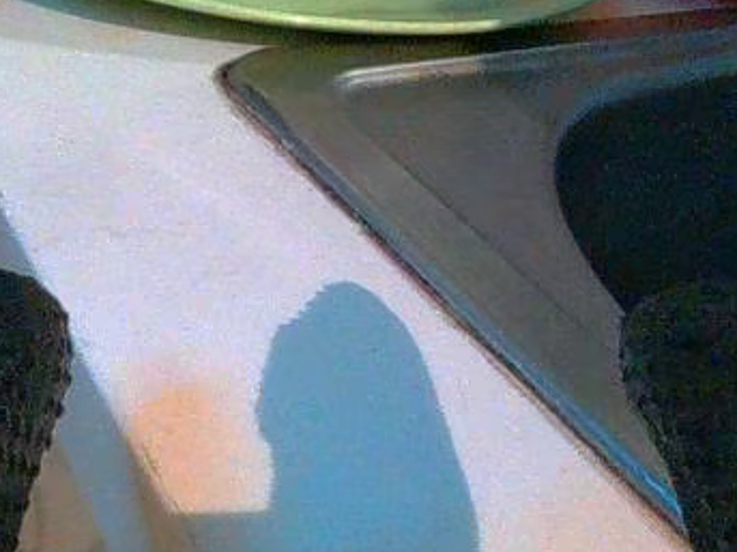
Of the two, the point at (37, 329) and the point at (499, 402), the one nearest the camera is the point at (37, 329).
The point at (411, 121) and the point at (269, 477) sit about 11.8 centimetres from each other.
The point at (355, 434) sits 13.7 centimetres from the camera.
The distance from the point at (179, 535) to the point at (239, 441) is 1.8 centimetres.
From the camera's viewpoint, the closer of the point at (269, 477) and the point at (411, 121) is the point at (269, 477).
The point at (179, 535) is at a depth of 11.8 centimetres.
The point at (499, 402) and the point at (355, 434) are 2.7 centimetres apart.
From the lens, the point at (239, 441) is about 13.0 centimetres away.
